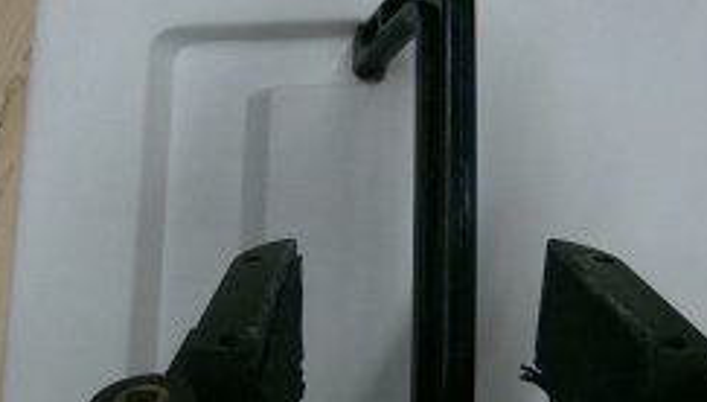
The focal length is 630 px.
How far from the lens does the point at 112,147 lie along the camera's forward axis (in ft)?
0.533

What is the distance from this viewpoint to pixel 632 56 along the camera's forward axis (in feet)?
0.508

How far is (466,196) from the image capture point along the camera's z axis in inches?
3.63

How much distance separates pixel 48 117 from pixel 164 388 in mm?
118

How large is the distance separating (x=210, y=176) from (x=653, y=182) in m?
0.108

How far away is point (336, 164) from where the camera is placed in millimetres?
156

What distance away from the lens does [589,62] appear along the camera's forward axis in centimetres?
15.6

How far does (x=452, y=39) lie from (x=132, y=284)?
0.328ft

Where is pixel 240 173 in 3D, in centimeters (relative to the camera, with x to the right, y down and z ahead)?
(-2.8, -0.7, 16.0)

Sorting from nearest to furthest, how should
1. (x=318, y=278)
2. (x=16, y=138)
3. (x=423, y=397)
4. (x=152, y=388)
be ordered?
1. (x=152, y=388)
2. (x=423, y=397)
3. (x=318, y=278)
4. (x=16, y=138)

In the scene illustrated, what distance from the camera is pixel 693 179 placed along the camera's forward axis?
148mm

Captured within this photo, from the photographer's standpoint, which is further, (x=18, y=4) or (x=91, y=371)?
(x=18, y=4)

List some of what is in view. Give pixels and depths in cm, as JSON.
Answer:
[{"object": "handle", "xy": [455, 190], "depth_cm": 9.3}]

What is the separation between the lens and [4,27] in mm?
203

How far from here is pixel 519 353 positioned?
0.139m

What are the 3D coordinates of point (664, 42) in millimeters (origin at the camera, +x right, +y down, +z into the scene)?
(76, -38, 155)

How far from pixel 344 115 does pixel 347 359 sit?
0.060 meters

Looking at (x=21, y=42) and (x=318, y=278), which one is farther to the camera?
(x=21, y=42)
